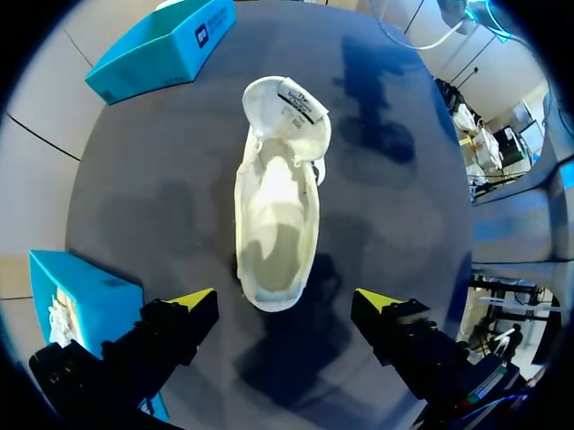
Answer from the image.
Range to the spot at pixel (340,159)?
28.0 centimeters

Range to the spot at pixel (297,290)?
14.8 centimeters

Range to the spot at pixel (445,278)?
25.7 centimeters

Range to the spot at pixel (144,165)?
26.5 centimeters

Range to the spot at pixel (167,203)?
25.7 centimeters

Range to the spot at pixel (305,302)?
24.5 centimeters

